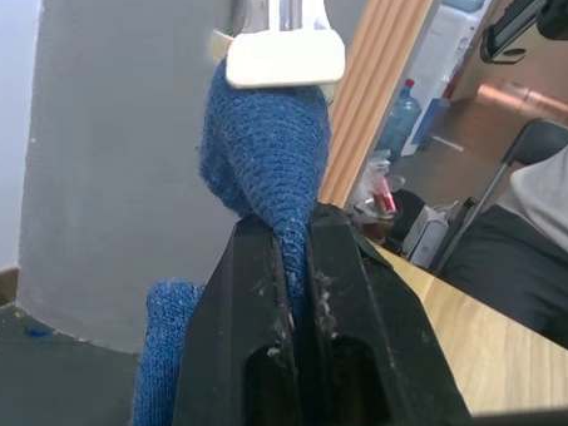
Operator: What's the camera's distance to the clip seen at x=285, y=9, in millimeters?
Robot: Approximately 113 mm.
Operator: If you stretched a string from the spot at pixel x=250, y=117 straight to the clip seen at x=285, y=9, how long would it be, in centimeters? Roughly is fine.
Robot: Approximately 3 cm.
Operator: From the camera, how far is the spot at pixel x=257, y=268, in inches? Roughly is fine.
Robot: Approximately 3 in.
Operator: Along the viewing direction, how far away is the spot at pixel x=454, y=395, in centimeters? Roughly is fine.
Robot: Approximately 6 cm.
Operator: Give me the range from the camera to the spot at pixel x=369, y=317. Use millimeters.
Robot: Approximately 65 mm.
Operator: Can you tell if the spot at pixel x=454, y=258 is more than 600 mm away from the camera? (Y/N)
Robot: Y.
